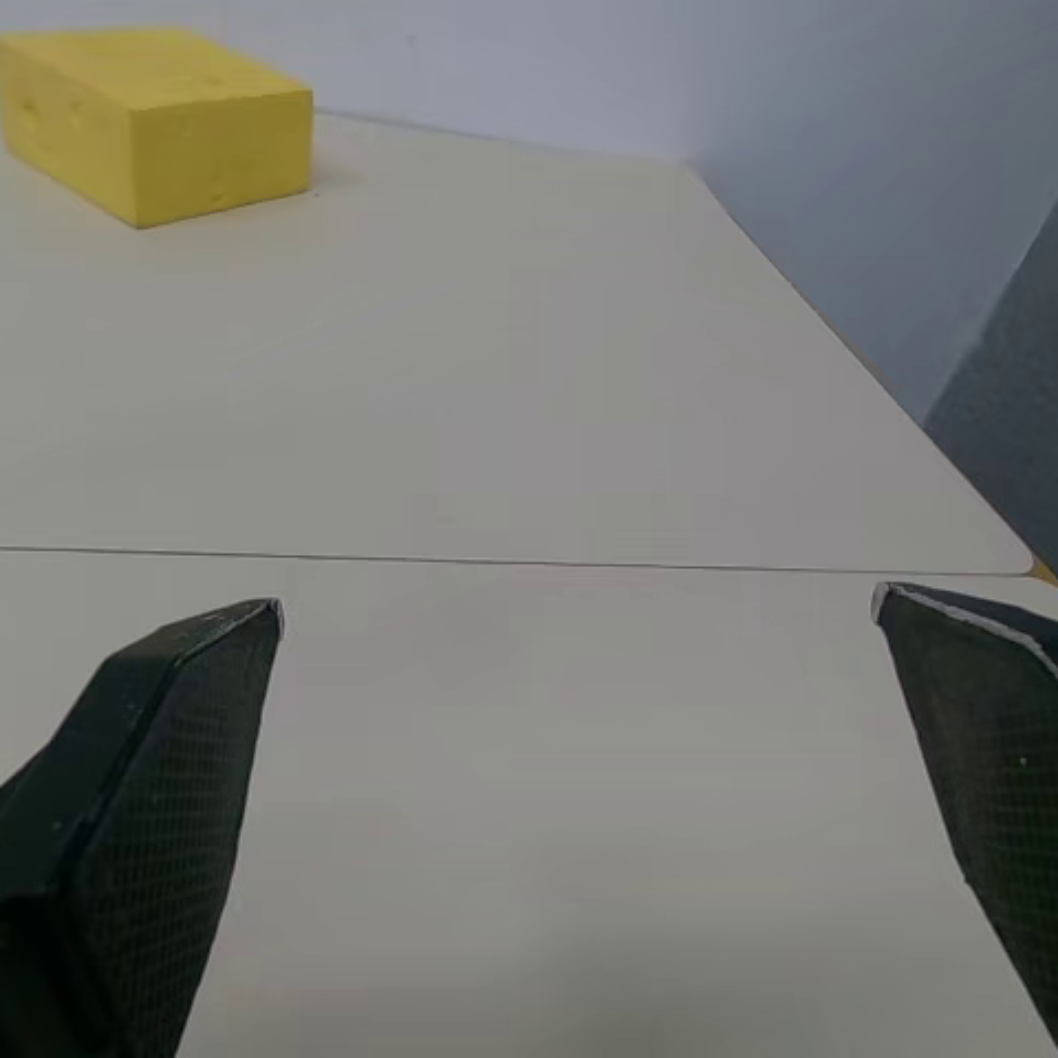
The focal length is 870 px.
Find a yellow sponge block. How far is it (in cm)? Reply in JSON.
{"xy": [159, 122], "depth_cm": 34.3}
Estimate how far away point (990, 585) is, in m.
0.279
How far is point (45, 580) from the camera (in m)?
0.204
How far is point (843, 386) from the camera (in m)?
0.382
